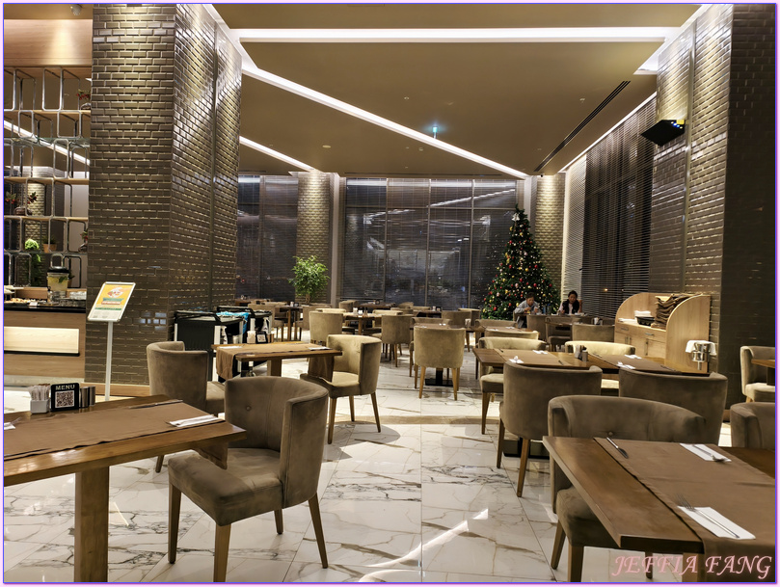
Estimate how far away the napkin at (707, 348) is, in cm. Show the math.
Endpoints: (686, 345), (716, 349)
True size ~ 29.0 cm
Size in pixels = sqrt((716 - 686)**2 + (349 - 345)**2) = 30 px
Focal length ~ 520 px
Distance = focal length * true size / size in pixels = 520 * 29.0 / 30 = 502.7 cm
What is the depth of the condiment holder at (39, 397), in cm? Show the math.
Endpoints: (39, 384), (39, 413)
True size ~ 11.4 cm
Size in pixels = 413 - 384 = 29 px
Distance = focal length * true size / size in pixels = 520 * 11.4 / 29 = 204.4 cm
